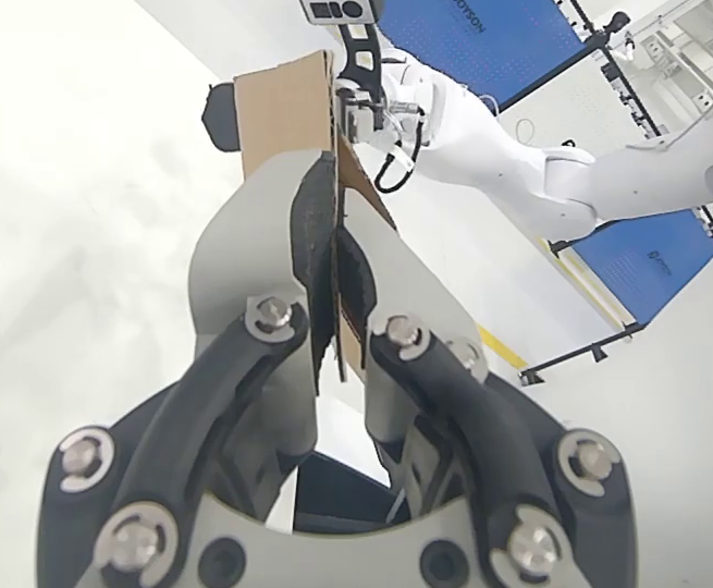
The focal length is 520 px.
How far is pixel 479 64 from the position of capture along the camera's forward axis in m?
3.224

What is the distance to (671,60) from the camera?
211.02 inches

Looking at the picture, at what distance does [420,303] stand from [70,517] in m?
0.064

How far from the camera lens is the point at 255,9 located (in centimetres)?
222.9

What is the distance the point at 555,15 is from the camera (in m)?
2.938

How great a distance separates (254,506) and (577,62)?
369.4 centimetres

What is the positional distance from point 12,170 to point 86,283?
0.117 metres

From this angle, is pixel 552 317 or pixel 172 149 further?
pixel 552 317

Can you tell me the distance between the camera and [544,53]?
313.7cm

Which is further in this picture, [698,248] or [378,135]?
[698,248]

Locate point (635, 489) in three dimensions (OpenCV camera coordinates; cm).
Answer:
(22.4, 15.6, 44.9)

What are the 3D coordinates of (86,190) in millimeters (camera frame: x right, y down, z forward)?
(-258, -97, 477)

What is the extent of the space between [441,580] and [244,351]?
0.140 ft

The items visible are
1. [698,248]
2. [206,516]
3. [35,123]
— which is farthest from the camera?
[698,248]

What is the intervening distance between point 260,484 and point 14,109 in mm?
501

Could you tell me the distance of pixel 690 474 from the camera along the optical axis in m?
0.410

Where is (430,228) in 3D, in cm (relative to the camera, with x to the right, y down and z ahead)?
(38.1, -33.7, 268.9)

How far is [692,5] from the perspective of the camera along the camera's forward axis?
5323 millimetres

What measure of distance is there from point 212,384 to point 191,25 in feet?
6.870

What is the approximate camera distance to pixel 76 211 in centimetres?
46.1

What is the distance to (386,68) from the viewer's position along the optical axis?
49.6 cm

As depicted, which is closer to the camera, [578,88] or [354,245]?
[354,245]

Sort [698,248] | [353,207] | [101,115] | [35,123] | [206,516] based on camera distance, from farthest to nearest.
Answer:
[698,248] → [101,115] → [35,123] → [353,207] → [206,516]
